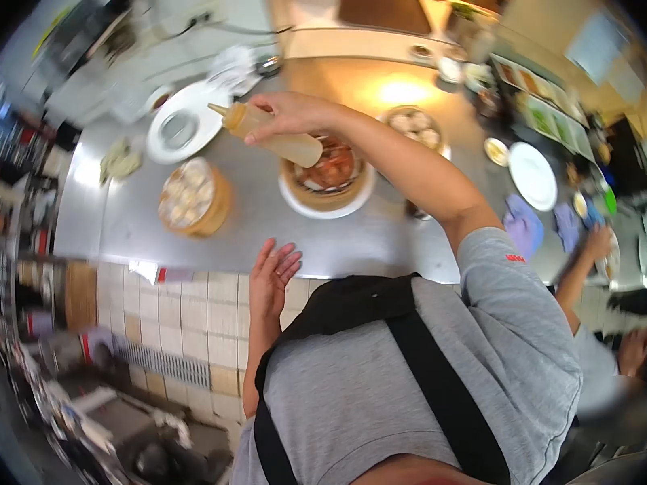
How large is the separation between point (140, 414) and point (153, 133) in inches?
56.28

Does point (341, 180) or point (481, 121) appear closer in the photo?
point (341, 180)

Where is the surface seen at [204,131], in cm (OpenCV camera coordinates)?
(-31.1, -29.4, 55.0)

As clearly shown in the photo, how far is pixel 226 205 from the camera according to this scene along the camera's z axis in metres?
0.498

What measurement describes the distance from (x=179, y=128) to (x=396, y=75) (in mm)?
2364

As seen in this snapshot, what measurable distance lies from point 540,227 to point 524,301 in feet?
1.565

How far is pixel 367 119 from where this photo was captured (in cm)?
26.2

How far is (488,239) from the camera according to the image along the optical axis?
22.1 cm

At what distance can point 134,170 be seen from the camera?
1.842 feet

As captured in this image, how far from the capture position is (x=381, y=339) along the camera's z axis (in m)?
0.221

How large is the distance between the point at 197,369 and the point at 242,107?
1610 millimetres

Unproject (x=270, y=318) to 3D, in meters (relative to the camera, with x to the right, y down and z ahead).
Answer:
(-0.090, 0.127, 0.398)

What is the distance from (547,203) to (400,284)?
0.561m

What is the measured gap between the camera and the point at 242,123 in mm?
271

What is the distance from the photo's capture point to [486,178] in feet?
1.679

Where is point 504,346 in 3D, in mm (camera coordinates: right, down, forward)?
(142, 79, 143)

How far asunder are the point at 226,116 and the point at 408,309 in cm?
30.9

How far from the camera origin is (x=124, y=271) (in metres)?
1.465

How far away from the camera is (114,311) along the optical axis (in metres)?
1.421

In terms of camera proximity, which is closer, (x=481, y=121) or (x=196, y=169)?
(x=196, y=169)
